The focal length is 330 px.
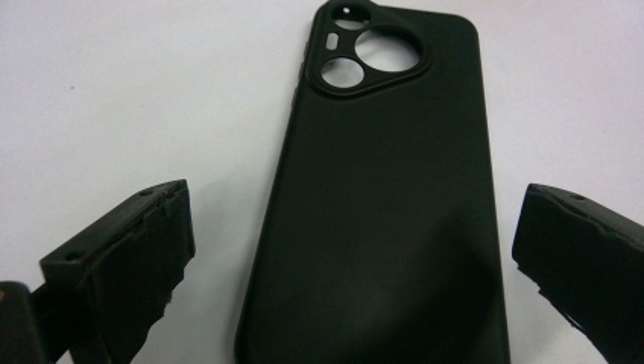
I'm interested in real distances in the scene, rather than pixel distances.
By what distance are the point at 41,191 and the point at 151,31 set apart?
0.09m

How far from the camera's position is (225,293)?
4.13 inches

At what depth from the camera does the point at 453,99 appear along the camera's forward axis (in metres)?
0.13

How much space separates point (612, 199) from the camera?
12.3cm

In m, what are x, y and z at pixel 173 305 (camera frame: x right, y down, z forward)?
(-0.046, 0.039, 0.103)

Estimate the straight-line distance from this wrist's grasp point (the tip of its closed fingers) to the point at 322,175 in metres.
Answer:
0.01

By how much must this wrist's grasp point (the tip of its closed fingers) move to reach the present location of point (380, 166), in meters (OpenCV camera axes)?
(0.010, -0.008, 0.004)

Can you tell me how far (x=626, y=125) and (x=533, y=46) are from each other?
0.175 ft

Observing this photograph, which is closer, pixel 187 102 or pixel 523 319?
pixel 523 319

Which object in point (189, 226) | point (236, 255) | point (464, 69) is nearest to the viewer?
point (189, 226)

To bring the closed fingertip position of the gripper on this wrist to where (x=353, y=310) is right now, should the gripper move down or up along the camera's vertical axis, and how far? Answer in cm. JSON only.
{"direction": "down", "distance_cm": 3.5}

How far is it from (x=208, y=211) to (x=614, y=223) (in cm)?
11.1

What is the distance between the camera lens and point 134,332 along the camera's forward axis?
66 mm

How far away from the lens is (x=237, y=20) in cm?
16.3

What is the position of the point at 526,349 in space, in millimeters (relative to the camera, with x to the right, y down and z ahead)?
(62, 51, 99)

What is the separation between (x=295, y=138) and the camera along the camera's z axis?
11.9 cm

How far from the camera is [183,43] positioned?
155 mm

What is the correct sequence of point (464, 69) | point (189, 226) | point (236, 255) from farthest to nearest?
point (464, 69) → point (236, 255) → point (189, 226)

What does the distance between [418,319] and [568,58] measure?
147 millimetres

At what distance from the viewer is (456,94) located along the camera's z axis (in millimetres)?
131

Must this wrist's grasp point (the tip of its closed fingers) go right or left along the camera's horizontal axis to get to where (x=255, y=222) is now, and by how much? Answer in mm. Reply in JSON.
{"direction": "left", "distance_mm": 33}

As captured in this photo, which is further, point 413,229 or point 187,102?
point 187,102

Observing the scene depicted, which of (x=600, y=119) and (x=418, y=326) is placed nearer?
(x=418, y=326)

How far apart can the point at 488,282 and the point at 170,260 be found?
0.09 m

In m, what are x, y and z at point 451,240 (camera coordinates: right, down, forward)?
(0.041, 0.018, 0.104)

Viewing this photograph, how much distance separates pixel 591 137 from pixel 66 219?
8.05 inches

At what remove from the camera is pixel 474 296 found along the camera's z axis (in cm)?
9.7
